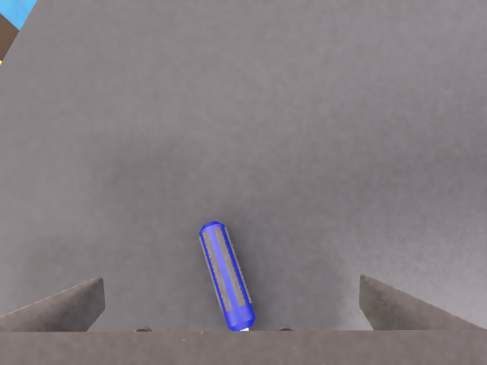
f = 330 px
Q1. In the left-right direction, how far is the point at <463, 57> from the fingers?
A1. It comes to 5.2in right.

Q2. In the end effector's frame, what displacement reaches the point at <355, 7>?
A2. Shift 3.0in right, 5.8in up and 4.3in forward.

Q3. how far left-right is the point at <68, 99> relative to the hand
A3. Looks like 5.0in left.

Q4. Compute the up-down displacement of the point at <463, 57> from the gripper's pointing axis in the tool frame.
A4. Around 4.2in up, I think.

Q5. Give the along-axis distance from the fingertip plane to the screwdriver.
A5. 1.2in along the approach axis.

Q6. How far in front of the tool tip does the point at <463, 57> sit along the gripper's axis, ignoring sideways offset?
A6. Roughly 3.1in.

Q7. how much up/down does the arm need to go, in the gripper's own frame, to face the point at <68, 99> straight on
A7. Just 3.5in up.

